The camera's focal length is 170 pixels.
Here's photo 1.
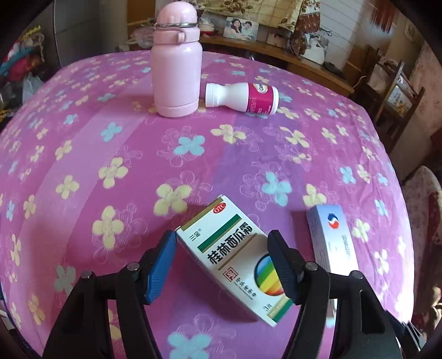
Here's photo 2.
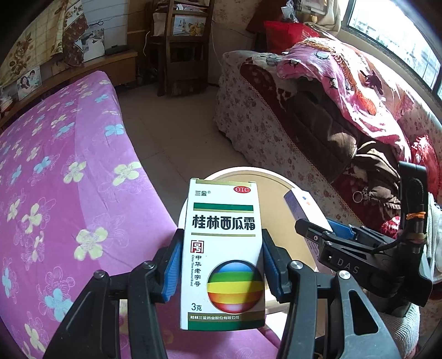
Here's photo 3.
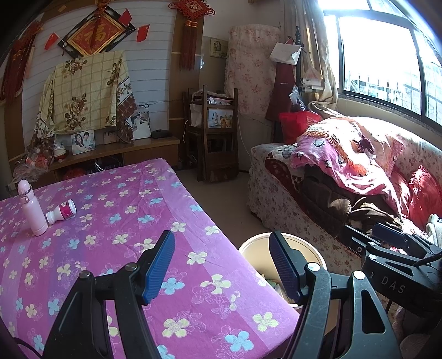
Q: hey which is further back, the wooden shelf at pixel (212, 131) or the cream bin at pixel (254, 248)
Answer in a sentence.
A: That's the wooden shelf.
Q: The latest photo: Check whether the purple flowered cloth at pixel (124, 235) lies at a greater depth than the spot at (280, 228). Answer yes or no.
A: No
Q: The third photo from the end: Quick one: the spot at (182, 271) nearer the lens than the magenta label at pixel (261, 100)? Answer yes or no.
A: Yes
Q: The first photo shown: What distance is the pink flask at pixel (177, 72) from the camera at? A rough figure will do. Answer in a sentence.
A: It's roughly 0.16 meters from the lens.
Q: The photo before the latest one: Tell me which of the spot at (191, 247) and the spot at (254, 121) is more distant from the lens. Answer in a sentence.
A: My answer is the spot at (254, 121).
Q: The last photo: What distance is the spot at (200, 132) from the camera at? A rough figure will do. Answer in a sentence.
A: Its depth is about 1.47 meters.
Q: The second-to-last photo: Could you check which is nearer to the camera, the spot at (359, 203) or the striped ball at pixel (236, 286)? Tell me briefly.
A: Going with the striped ball at pixel (236, 286).
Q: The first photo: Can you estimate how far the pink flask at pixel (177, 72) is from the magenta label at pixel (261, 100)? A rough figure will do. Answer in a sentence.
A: They're about 0.12 meters apart.
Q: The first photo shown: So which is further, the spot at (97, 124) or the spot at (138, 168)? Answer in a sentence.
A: The spot at (97, 124) is further.
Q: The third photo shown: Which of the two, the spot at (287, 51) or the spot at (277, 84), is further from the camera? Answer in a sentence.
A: The spot at (277, 84) is more distant.
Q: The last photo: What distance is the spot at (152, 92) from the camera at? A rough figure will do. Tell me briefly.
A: 1.43 meters or so.
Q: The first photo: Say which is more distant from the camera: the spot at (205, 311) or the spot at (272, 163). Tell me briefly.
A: The spot at (272, 163), I'd say.
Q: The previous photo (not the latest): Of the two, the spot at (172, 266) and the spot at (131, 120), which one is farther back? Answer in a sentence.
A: It would be the spot at (131, 120).
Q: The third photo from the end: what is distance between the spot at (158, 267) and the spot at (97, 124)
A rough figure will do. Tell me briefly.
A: Approximately 0.25 meters.
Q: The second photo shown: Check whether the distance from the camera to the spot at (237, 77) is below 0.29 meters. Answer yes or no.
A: No
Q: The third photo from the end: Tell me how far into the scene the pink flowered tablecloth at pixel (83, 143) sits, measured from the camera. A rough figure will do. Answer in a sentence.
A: It's about 0.18 meters away.
